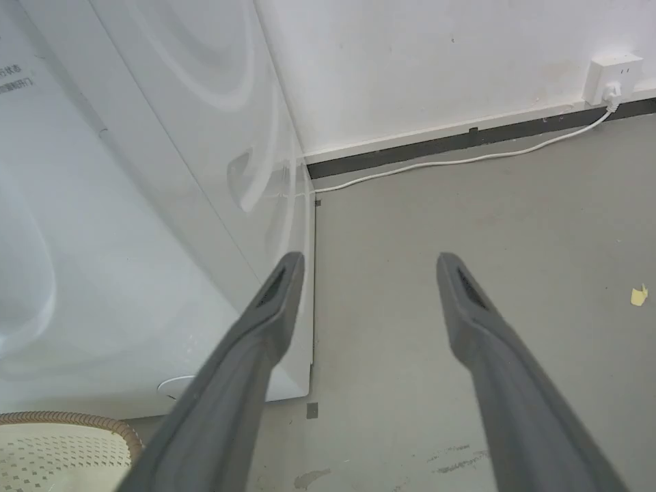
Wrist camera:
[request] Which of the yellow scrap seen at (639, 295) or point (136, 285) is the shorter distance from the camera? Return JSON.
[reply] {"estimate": "point (136, 285)"}
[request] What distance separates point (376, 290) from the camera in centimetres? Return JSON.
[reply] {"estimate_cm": 58.3}
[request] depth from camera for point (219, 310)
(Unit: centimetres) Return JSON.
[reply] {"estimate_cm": 29.6}
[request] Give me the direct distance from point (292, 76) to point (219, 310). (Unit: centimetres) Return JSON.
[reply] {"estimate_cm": 55.2}
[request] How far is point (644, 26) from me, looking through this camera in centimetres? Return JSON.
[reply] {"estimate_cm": 59.1}
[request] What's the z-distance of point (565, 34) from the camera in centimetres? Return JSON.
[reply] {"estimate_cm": 60.7}
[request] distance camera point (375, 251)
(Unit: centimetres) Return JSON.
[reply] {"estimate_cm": 64.2}
